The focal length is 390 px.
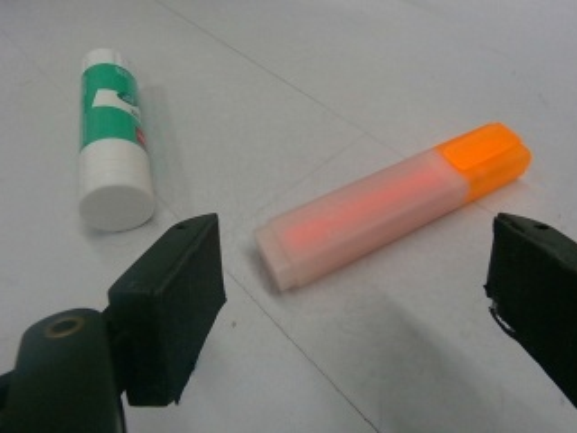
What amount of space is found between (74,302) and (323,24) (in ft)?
0.691

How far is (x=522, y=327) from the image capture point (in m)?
0.081

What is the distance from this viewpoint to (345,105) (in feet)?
0.655

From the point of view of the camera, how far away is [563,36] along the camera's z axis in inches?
8.95

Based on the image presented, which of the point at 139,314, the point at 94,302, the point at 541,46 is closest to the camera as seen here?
the point at 139,314

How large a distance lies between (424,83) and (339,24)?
79mm

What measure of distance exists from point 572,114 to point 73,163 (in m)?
0.242

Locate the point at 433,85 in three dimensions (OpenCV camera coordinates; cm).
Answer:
(7.9, -7.1, 20.6)

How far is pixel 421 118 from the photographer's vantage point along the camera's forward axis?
191mm

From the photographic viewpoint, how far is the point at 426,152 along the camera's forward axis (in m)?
0.156

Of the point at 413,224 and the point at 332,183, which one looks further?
the point at 332,183

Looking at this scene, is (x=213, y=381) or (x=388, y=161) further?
(x=388, y=161)

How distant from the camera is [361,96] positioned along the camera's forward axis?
0.203 meters

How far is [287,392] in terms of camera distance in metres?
0.120

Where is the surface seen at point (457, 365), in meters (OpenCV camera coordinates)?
(0.054, 0.047, 0.120)

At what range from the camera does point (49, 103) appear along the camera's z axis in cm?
21.4

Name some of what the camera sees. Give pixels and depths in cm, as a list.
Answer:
- orange highlighter (390,204): 14.1 cm
- green-and-white glue stick (112,136): 15.7 cm

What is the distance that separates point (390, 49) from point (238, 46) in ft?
0.299
